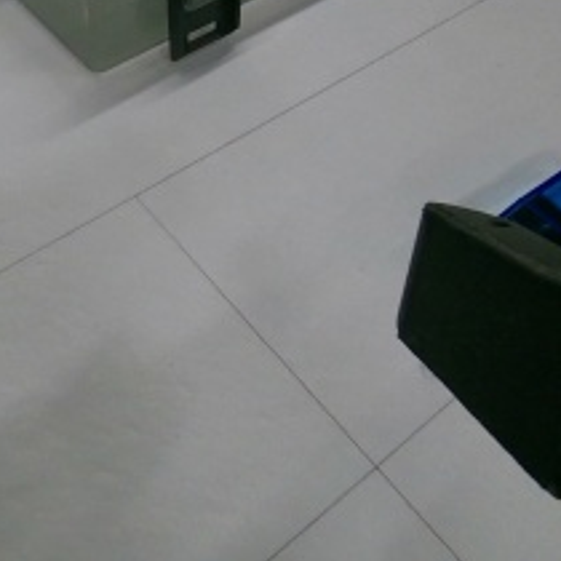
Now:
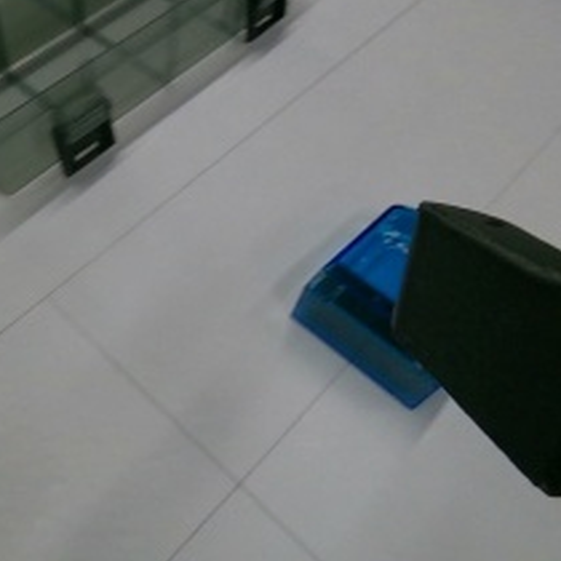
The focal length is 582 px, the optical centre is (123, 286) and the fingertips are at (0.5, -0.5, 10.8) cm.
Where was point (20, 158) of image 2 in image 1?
[119, 28]
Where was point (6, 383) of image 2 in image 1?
[75, 293]
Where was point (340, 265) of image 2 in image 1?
[543, 199]
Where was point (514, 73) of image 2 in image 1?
out of view
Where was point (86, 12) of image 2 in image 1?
out of view
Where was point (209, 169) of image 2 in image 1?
[352, 76]
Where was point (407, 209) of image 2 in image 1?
out of view
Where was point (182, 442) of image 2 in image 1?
[303, 402]
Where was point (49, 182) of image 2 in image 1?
[149, 65]
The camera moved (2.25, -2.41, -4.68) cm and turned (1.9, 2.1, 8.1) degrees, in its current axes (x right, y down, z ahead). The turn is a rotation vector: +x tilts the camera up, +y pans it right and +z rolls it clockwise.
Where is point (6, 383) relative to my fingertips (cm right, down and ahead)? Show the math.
In image 1: (75, 293)
Lens distortion: small
Without the rotation = (75, 293) rotated by (-1.9, -2.1, -8.1) degrees = (56, 321)
Parallax in y = 321 - 383 = -62 px
Pixels from centre = 321 - 286 = 35 px
Depth = (focal length · move down - pixels from centre · move ahead) / parallax = (582 · (-2.41) - 35 · (-4.68)) / (-62) = (-1402.62 - (-163.8)) / (-62) = -1238.82 / (-62) = 20.0 cm
Right of the camera = (x - centre x) · depth / focal length = (6 - 123) · 20.0 / 582 = -4.0 cm
Down from the camera = (y - centre y) · depth / focal length = (383 - 286) · 20.0 / 582 = 3.3 cm
From the fingertips = (right, down, depth) - fingertips = (-4.0, 3.3, 20.0) - (0.5, -0.5, 10.8) = (-4.5, 3.8, 9.2) cm
Between the fingers? no
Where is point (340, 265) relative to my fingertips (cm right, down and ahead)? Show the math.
In image 1: (543, 199)
Lens distortion: small
Without the rotation = (543, 199) rotated by (-1.9, -2.1, -8.1) degrees = (495, 166)
Parallax in x = 495 - 340 = 155 px
Pixels from centre = 495 - 123 = 372 px
Depth = (focal length · move right - pixels from centre · move ahead) / parallax = (582 · 2.25 - 372 · (-4.68)) / 155 = (1309.5 - (-1740.96)) / 155 = 3050.46 / 155 = 19.7 cm
Right of the camera = (x - centre x) · depth / focal length = (340 - 123) · 19.7 / 582 = 7.3 cm
Down from the camera = (y - centre y) · depth / focal length = (265 - 286) · 19.7 / 582 = -0.7 cm
From the fingertips = (right, down, depth) - fingertips = (7.3, -0.7, 19.7) - (0.5, -0.5, 10.8) = (6.8, -0.2, 8.9) cm
Between the fingers? no
